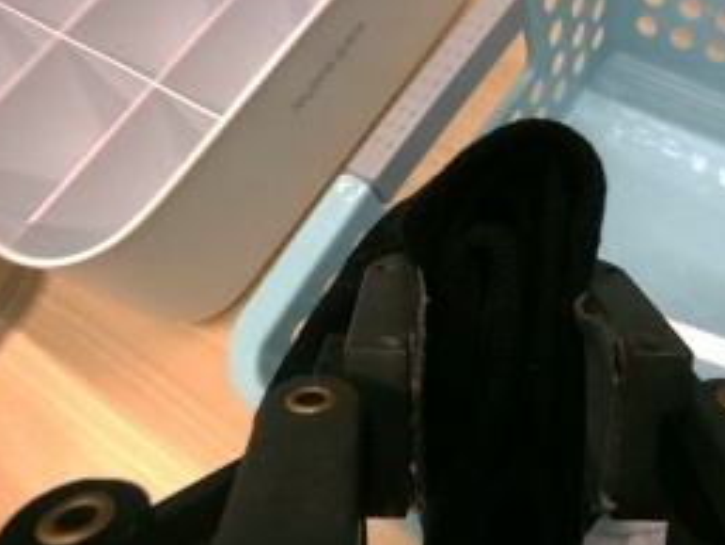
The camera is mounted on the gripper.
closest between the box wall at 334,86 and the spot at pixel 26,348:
The box wall at 334,86.
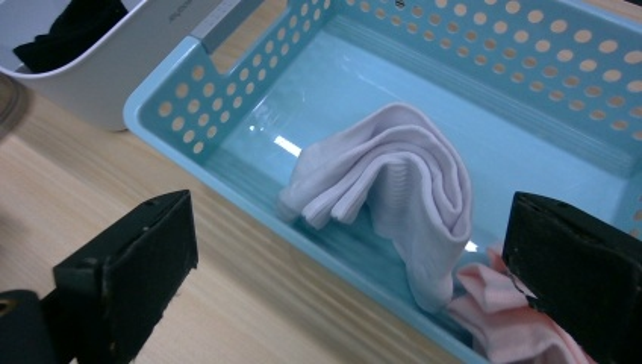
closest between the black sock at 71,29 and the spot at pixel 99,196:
The black sock at 71,29.
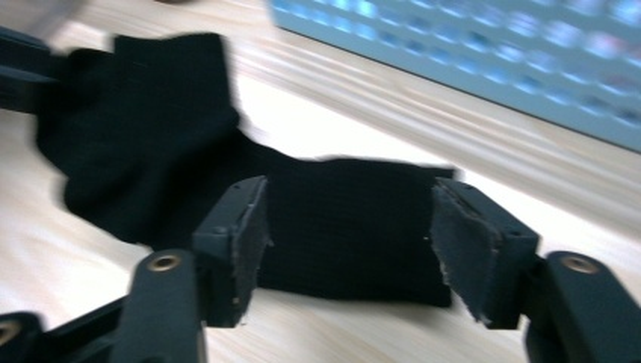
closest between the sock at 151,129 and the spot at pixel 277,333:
The spot at pixel 277,333.
